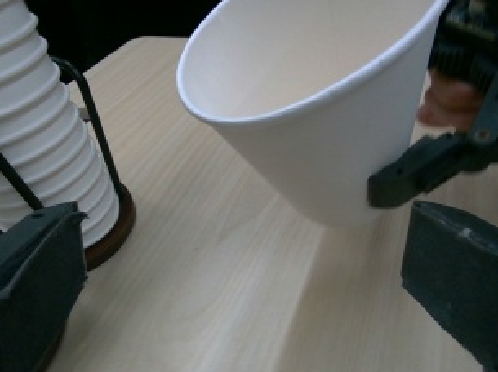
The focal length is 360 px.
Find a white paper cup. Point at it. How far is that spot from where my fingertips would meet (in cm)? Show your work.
Where the fingertips would meet: pixel (245, 213), depth ≈ 11.4 cm
White paper cup: pixel (302, 62), depth ≈ 18.8 cm
Forward = object depth - fingertip depth = 18.8 - 11.4 = 7.4 cm
Right of the fingertips ≈ 3.7 cm
Down from the fingertips ≈ -7.5 cm
Straight-line distance = sqrt(forward^2 + right^2 + down^2) = sqrt(7.4^2 + 3.7^2 + (-7.5)^2) = 11.2 cm
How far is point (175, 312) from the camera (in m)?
0.230
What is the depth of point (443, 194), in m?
0.272
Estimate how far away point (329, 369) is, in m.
0.194
